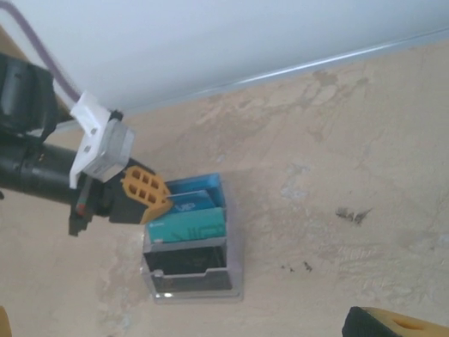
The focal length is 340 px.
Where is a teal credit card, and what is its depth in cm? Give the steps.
Pixel: (198, 224)
Endpoints: (148, 231), (224, 221)
Size in the image = √((224 − 148)² + (231 − 221)²) = 77 px
Actual size ≈ 8.8 cm
Distance = focal length × actual size ÷ size in the image = 340 × 8.8 ÷ 77 = 38.9 cm
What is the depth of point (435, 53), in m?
0.442
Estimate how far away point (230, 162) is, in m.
0.484
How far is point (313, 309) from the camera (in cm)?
32.4
